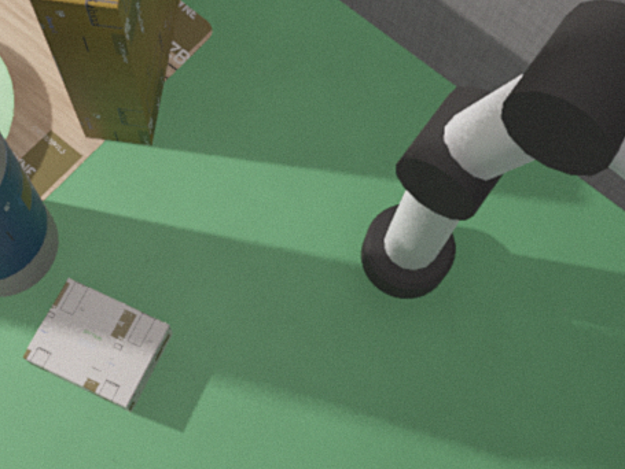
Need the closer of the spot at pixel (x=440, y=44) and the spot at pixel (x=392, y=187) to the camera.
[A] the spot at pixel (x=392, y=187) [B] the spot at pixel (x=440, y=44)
A
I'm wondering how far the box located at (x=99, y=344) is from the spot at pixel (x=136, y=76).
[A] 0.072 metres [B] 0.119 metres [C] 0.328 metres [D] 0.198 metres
D
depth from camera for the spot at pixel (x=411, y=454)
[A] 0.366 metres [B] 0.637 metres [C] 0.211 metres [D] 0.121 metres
B
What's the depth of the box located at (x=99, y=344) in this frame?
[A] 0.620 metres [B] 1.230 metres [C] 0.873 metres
A
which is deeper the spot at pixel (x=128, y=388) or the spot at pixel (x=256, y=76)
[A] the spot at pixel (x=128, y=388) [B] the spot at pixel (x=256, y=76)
B
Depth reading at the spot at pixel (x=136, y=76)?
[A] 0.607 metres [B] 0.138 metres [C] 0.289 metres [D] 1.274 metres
A
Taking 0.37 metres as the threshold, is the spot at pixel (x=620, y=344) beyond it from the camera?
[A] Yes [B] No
A
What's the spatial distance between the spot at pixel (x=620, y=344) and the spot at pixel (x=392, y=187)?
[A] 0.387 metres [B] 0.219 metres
B
